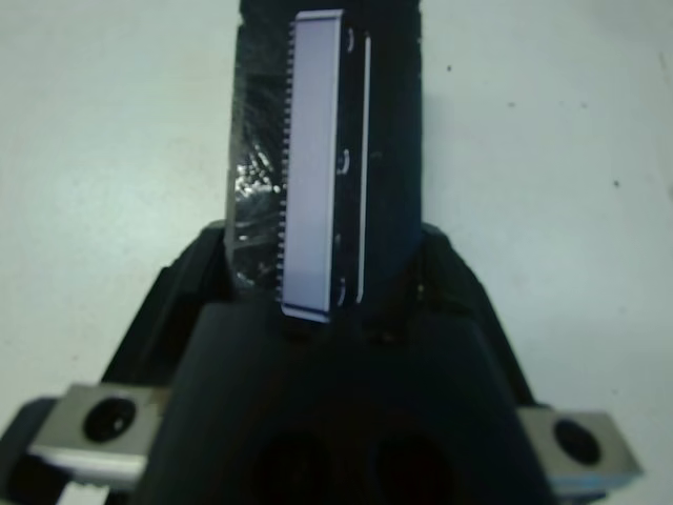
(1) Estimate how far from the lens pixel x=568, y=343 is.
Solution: 4.7 inches from the camera.
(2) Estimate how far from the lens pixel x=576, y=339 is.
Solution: 4.7 inches from the camera.
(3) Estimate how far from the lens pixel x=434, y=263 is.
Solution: 3.4 inches from the camera.
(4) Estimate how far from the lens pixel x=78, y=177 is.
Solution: 4.2 inches from the camera.
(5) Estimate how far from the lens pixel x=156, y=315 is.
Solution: 2.9 inches from the camera.
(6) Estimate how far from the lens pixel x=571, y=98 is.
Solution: 5.3 inches from the camera.
